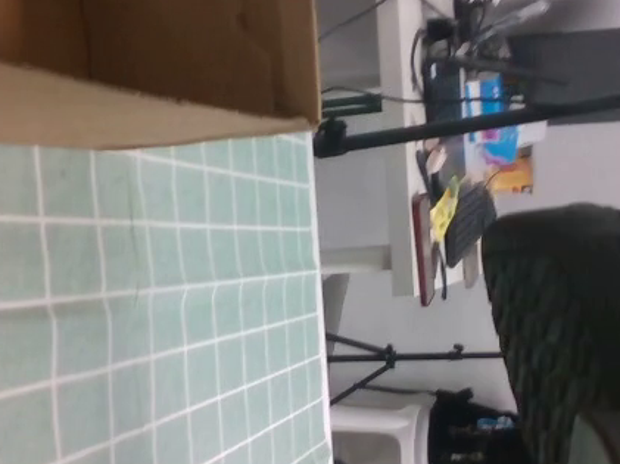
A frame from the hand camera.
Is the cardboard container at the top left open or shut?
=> The cardboard container is open.
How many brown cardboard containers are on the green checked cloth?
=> There is one brown cardboard container.
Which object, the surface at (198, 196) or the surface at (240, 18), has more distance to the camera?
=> The surface at (198, 196)
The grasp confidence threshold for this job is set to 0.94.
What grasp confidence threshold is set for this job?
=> 0.94
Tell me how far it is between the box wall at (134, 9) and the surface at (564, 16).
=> 67.4 inches
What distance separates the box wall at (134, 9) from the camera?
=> 17.5 inches
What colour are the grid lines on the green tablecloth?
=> White
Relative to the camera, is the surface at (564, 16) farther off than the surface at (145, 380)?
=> Yes
